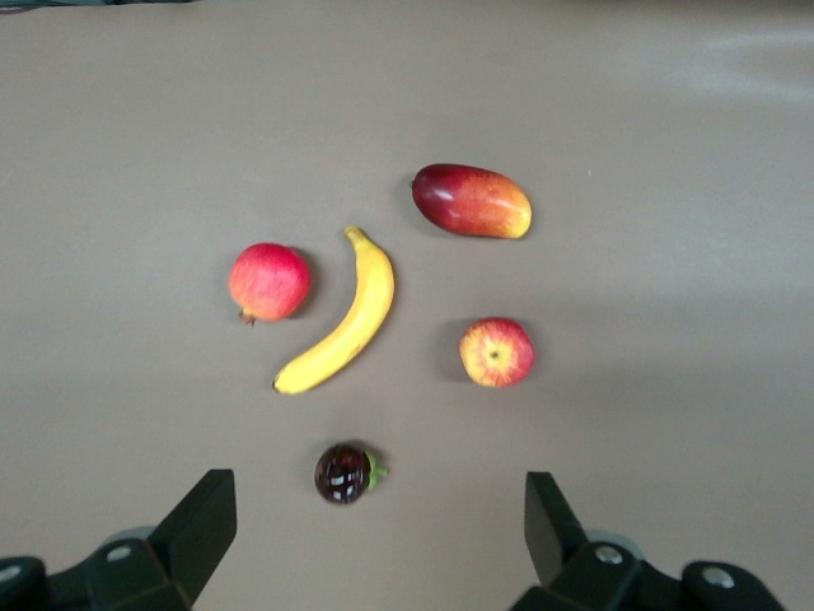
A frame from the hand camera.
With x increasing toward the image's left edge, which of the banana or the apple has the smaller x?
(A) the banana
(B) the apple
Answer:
(B)
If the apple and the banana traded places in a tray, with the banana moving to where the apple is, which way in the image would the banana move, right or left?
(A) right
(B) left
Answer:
(A)
